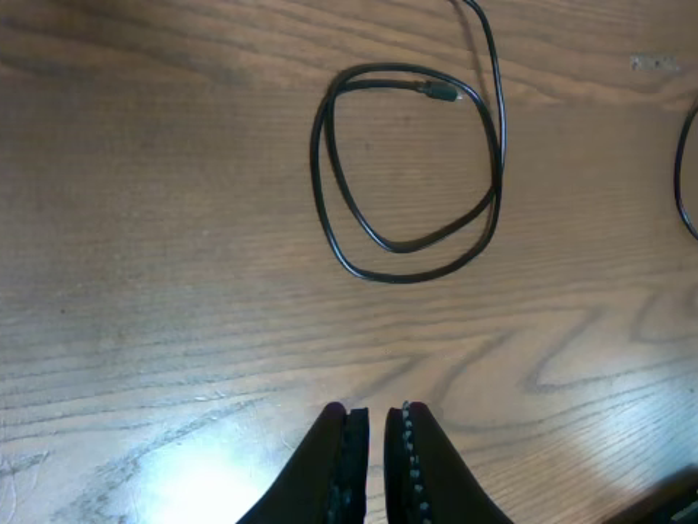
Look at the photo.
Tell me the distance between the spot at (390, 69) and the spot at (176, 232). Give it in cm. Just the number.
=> 17.6
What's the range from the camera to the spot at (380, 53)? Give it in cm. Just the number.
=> 31.5
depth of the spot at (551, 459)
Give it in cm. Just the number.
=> 38.0
